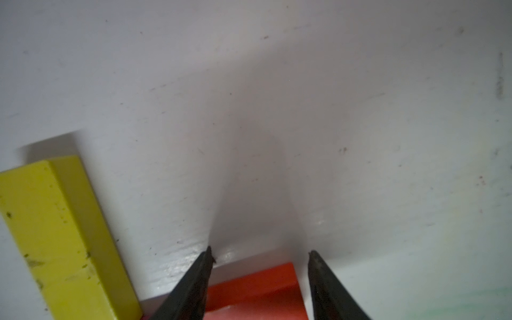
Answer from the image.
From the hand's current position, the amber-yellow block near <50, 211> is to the left.
